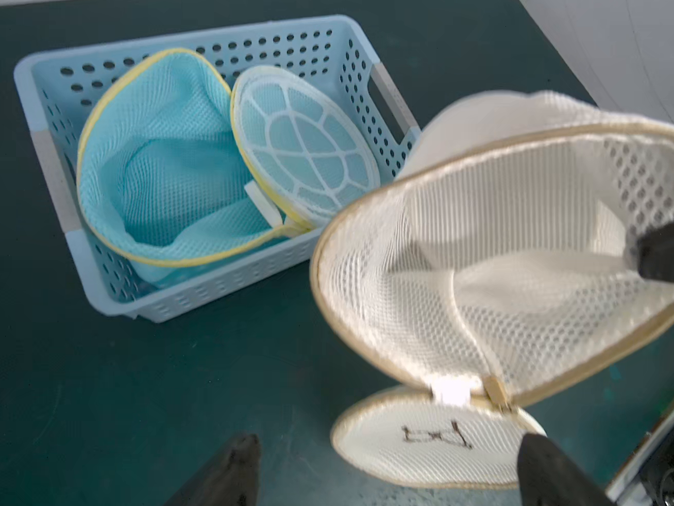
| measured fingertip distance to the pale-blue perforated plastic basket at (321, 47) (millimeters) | 409 |
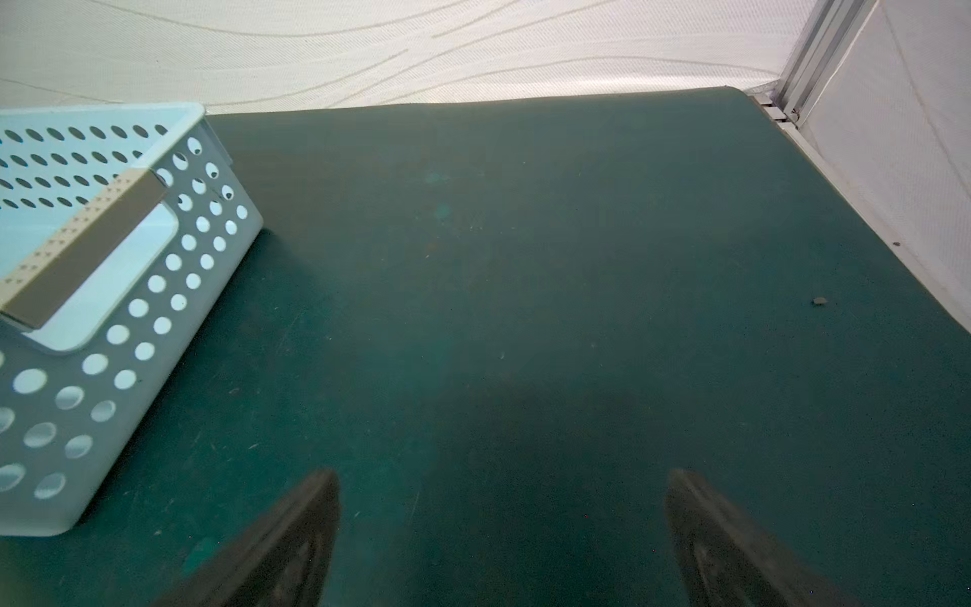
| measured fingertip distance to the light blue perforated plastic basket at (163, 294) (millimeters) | 215 |
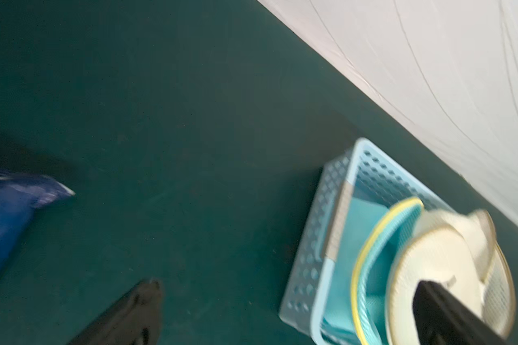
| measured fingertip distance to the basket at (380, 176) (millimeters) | 300 |
